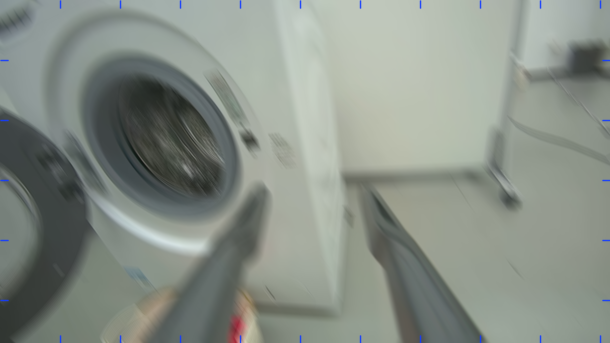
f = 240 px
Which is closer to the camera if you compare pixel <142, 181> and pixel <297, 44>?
Closer: pixel <297, 44>
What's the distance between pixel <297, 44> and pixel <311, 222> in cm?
Best guess: 29.3 centimetres.
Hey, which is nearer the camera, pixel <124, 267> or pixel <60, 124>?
Going with pixel <60, 124>.
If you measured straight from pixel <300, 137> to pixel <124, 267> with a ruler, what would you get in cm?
Best guess: 63.5 centimetres.
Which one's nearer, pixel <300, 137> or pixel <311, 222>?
Going with pixel <300, 137>.
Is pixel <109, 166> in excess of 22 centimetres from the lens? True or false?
True.
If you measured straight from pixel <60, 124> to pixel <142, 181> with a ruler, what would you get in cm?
About 18.3 centimetres, straight-line.
